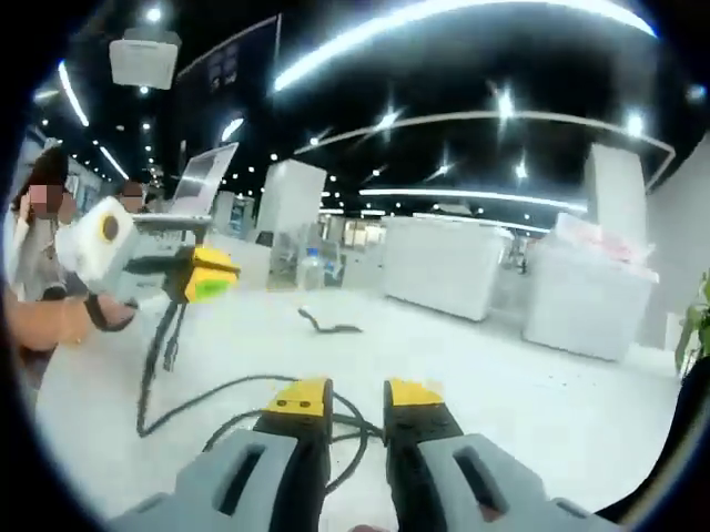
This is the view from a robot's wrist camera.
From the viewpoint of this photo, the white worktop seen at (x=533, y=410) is eight inches away.
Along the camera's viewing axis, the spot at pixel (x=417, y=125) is one hundred twenty-two inches out.
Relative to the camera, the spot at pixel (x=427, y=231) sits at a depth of twenty-six inches.
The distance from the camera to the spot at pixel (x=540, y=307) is seventeen inches.
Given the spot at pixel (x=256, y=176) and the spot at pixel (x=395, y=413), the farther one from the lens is the spot at pixel (x=256, y=176).
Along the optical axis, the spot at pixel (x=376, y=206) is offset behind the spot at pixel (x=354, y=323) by one hundred ninety inches.
